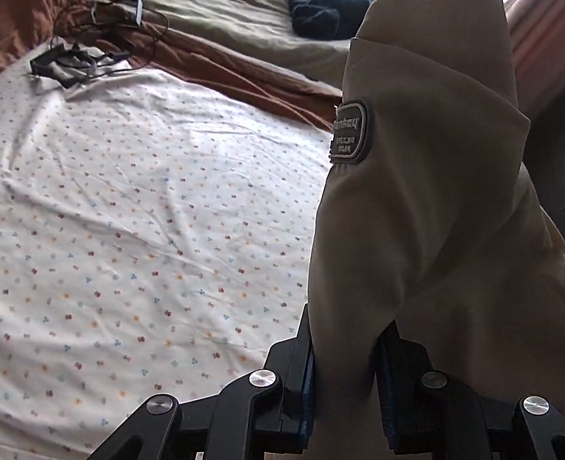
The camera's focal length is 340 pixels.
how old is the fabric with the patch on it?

Can't tell its age from a photo.

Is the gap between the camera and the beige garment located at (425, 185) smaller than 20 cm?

Yes

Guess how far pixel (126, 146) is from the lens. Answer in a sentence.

From where the picture was taken, pixel (126, 146) is about 47.9 cm away.

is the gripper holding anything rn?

Yes, it has a brownish-beige piece of fabric between its jaws.

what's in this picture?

A black two-jaw gripper and a brownish-beige piece of fabric with a dark patch, over a white sheet with small colored spots, with more cloth and a black cable at the back.

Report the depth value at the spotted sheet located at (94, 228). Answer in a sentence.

The camera sees the spotted sheet located at (94, 228) at a depth of 37.0 cm.

